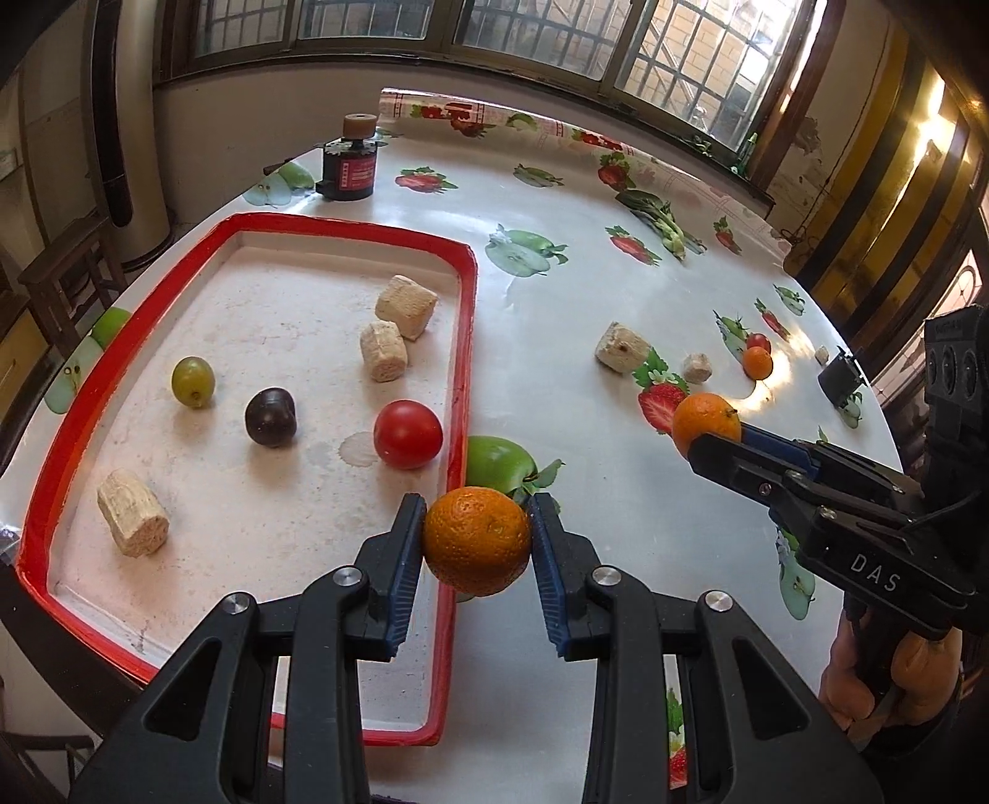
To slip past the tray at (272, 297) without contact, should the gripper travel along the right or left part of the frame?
Right
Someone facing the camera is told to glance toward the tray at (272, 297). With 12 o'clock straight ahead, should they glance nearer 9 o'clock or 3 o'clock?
3 o'clock
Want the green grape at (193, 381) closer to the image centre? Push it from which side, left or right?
Left
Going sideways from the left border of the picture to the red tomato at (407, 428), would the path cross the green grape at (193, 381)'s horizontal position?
Yes
